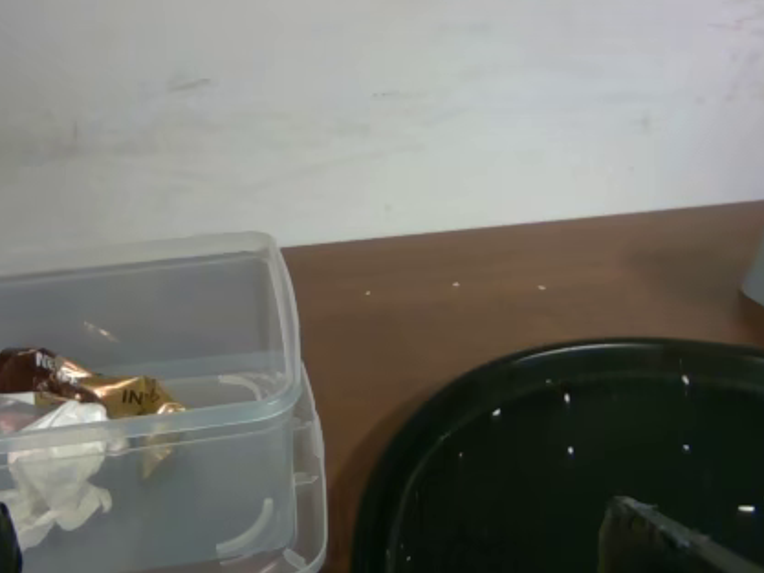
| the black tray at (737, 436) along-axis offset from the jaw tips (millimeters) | 208 |
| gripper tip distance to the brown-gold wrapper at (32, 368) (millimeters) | 345 |
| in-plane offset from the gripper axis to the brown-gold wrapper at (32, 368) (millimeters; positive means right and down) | (-184, +126) |
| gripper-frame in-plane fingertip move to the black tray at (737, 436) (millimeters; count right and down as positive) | (+247, +138) |
